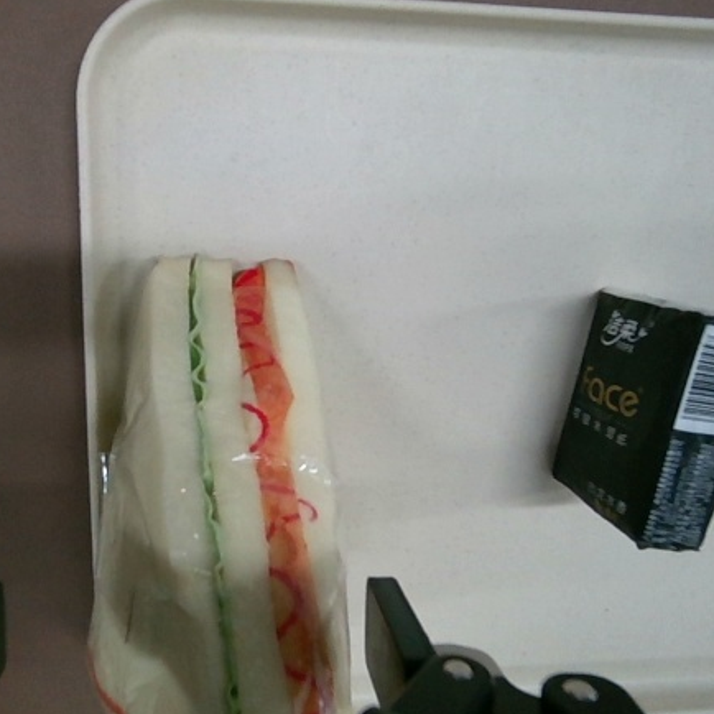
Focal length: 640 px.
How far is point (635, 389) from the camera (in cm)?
20.3
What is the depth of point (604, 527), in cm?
25.6
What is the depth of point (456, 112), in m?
0.217
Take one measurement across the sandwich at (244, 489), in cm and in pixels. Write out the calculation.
Actual size ≈ 6.7 cm
Endpoints: (102, 489), (333, 489)
Size in the image = 333 - 102 = 231 px
